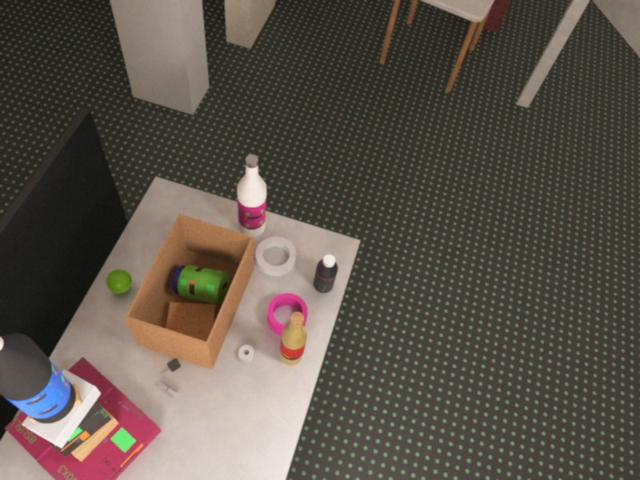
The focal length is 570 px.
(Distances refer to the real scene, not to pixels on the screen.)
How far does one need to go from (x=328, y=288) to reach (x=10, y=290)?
807 millimetres

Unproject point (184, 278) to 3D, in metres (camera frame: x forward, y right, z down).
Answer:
(1.441, -0.342, 0.098)

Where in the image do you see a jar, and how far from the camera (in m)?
(201,284), 1.427 m

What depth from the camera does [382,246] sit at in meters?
2.434

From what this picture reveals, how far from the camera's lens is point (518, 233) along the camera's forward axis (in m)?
2.544

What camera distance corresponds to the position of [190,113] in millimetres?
2695

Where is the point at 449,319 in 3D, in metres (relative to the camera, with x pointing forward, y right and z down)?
(2.289, 0.517, 0.319)

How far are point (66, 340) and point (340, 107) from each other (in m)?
1.829

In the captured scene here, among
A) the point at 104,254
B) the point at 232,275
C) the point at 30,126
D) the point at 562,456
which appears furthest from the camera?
the point at 30,126

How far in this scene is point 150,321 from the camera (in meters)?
1.458

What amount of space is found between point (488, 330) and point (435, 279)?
0.292 m

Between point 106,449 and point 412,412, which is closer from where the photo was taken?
point 106,449

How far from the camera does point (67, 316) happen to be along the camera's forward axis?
5.866 ft

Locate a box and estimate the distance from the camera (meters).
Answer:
(191, 319), 1.453 meters

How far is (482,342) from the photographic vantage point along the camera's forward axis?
7.391 ft

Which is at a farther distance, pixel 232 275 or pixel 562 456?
pixel 562 456

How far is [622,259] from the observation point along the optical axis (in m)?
2.528

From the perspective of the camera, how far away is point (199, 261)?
5.132ft

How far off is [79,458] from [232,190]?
1462 millimetres

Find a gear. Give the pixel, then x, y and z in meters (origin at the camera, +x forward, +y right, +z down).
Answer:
[246, 350], at (1.438, -0.186, 0.277)
